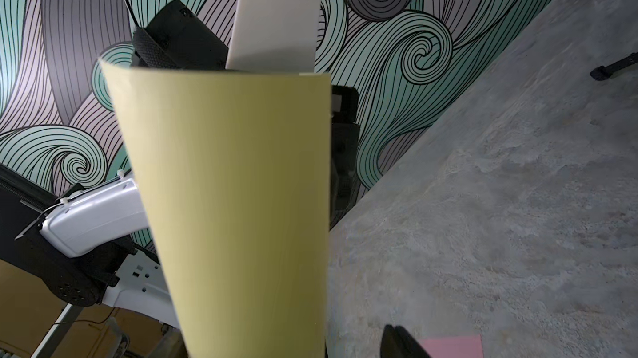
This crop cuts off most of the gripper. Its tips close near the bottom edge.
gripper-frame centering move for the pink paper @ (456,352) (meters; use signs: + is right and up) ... (+0.200, -0.236)
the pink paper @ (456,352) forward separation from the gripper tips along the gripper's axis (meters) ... 0.159
